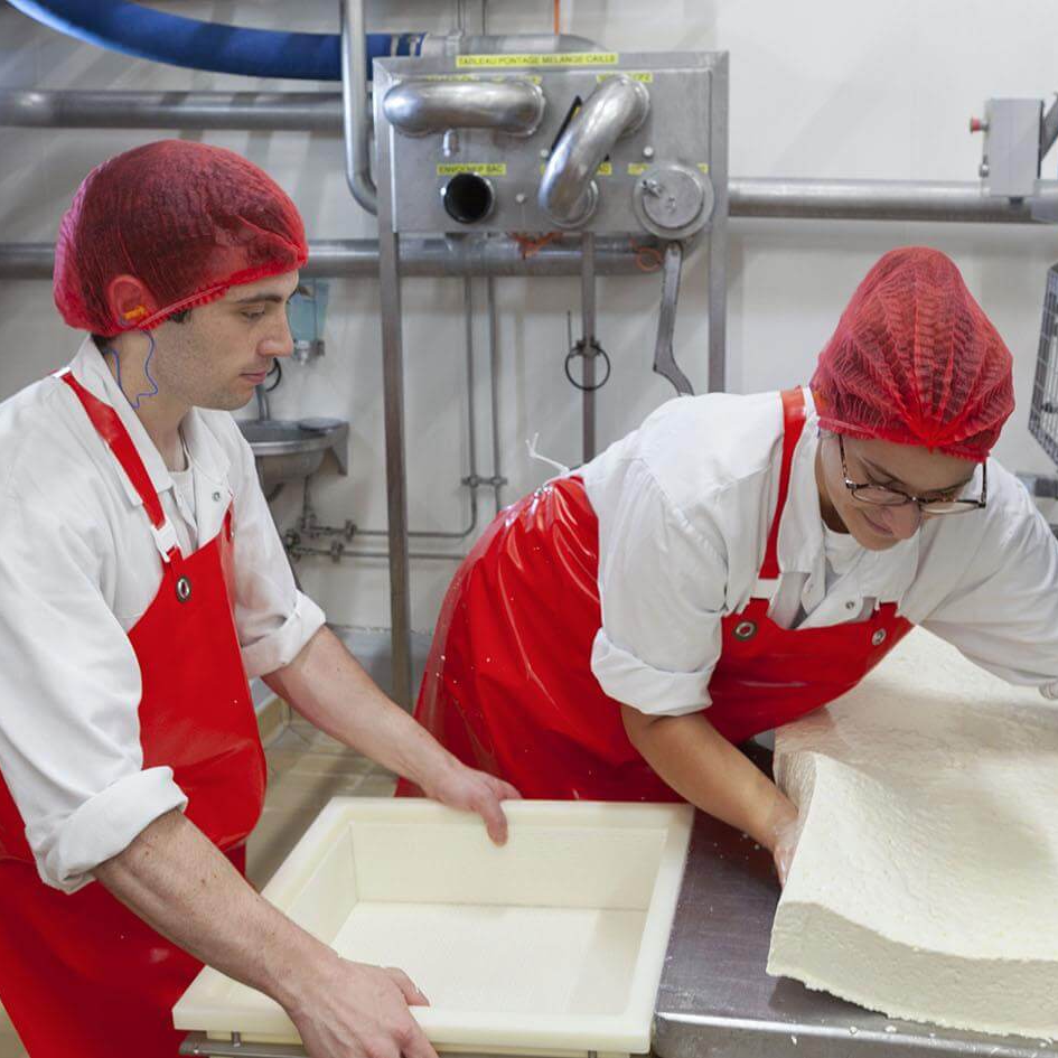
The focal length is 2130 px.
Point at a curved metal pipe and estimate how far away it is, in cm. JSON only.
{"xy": [464, 106], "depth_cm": 401.8}
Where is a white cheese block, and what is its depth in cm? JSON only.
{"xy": [976, 867], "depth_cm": 229.0}
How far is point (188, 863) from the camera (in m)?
2.261
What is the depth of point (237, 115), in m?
4.834
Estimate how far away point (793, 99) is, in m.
4.791
